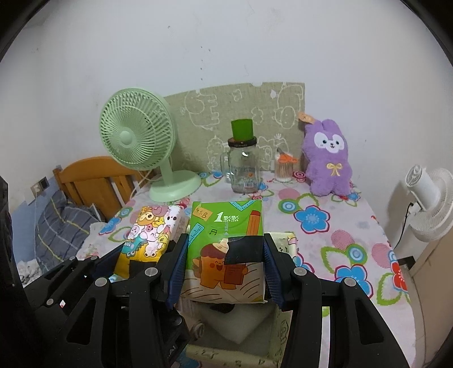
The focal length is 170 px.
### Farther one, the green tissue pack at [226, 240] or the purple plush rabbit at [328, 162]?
purple plush rabbit

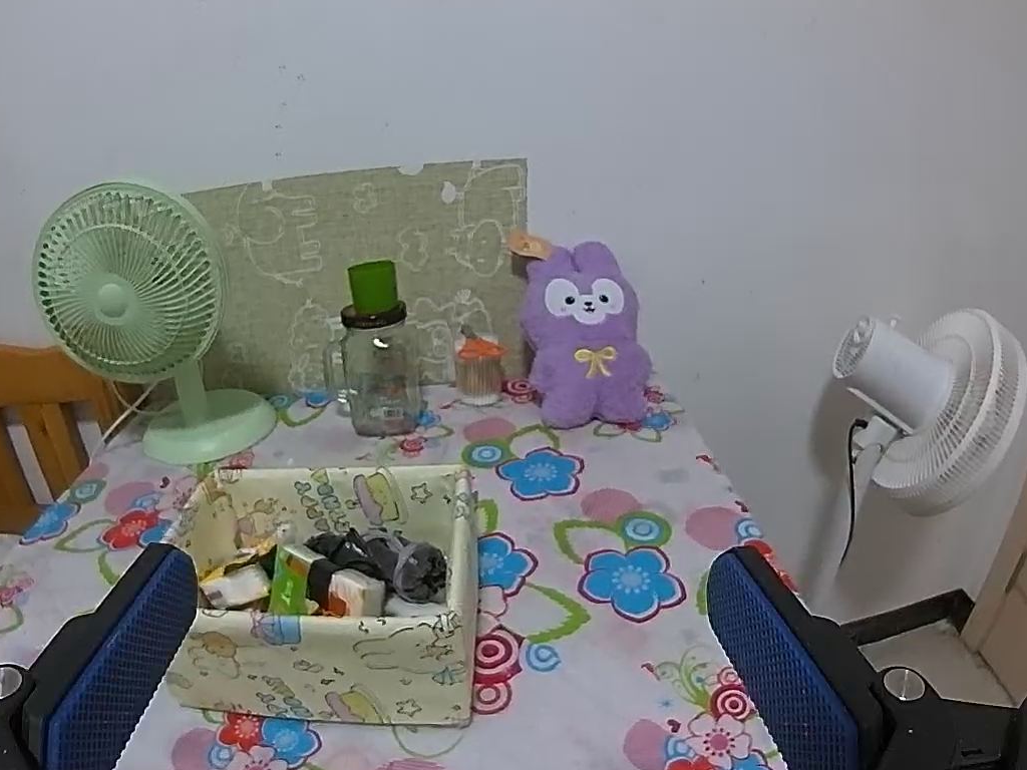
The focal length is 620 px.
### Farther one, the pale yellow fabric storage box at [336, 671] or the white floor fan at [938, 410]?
white floor fan

